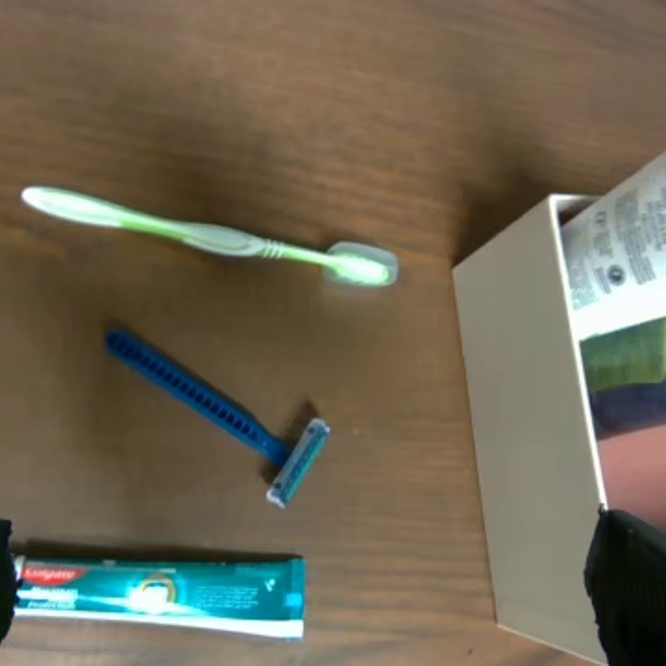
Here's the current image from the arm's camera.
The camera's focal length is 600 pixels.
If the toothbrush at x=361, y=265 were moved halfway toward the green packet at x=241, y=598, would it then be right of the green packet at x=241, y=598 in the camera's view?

yes

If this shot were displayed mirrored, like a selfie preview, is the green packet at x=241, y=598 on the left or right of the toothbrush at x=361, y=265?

right

